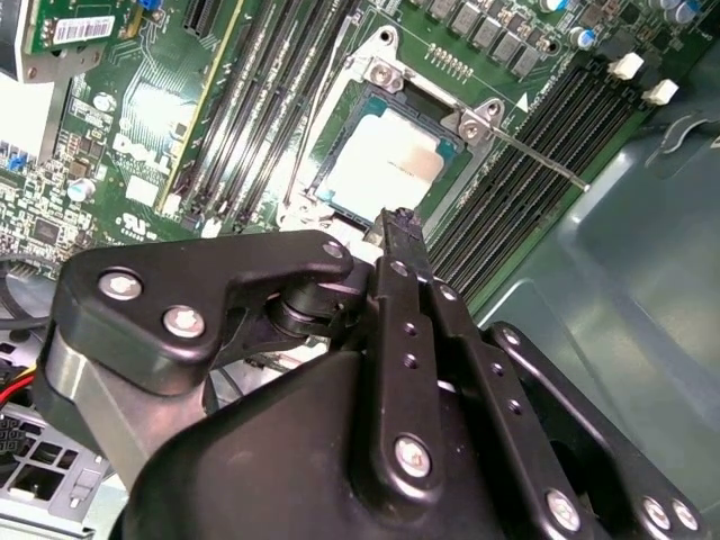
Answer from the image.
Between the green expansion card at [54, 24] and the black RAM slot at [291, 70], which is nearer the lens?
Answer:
The green expansion card.
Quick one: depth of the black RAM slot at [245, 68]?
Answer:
18.3 centimetres.
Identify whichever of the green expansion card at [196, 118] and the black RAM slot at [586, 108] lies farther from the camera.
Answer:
The black RAM slot.
